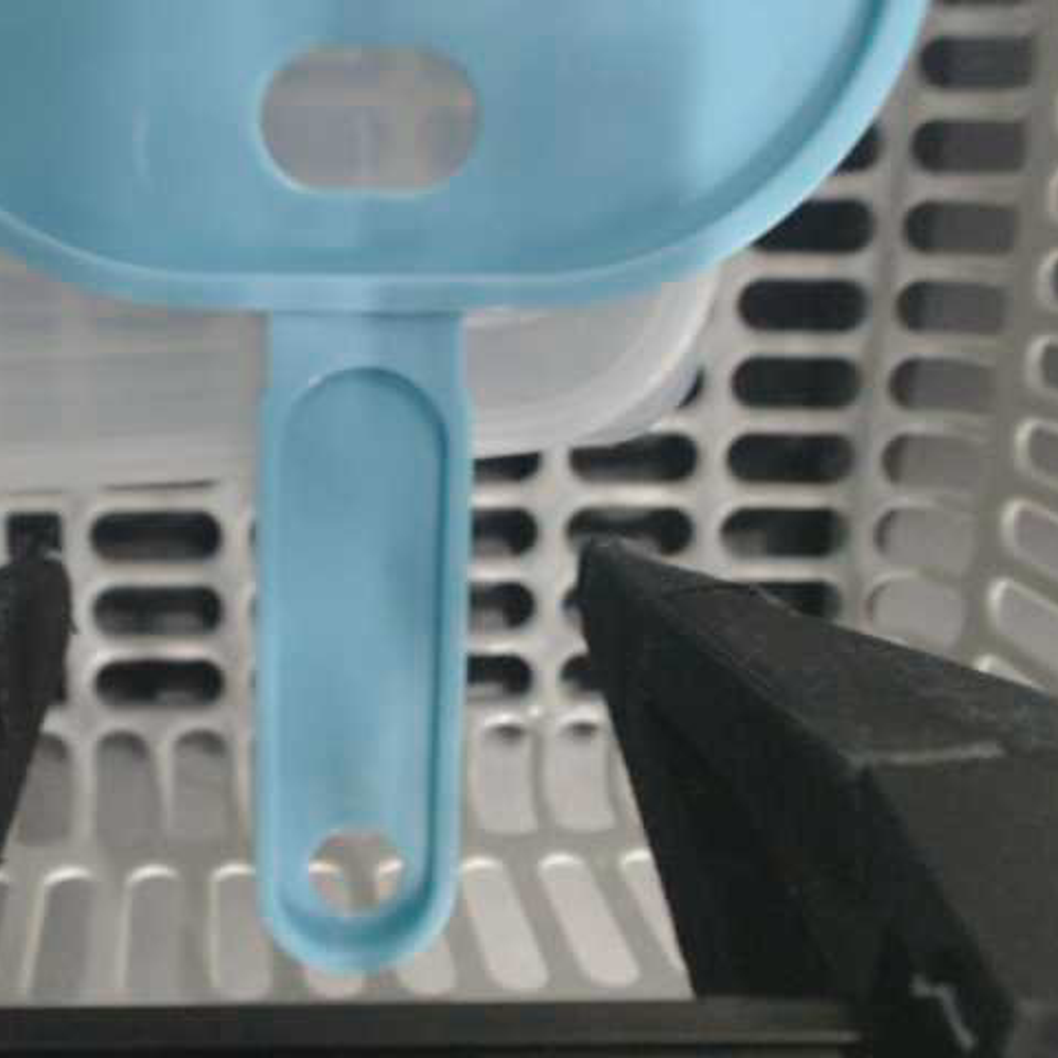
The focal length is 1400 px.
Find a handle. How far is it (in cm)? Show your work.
Position in the image: (366, 450)
Endpoints: (358, 971), (368, 316)
Size in the image = sqrt((368 - 358)^2 + (971 - 316)^2) = 655 px
Actual size ≈ 7.8 cm
Depth = focal length * actual size / size in the image = 1400 * 7.8 / 655 = 16.7 cm
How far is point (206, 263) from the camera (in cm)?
15.3
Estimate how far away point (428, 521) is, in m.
0.16
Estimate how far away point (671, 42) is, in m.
0.15
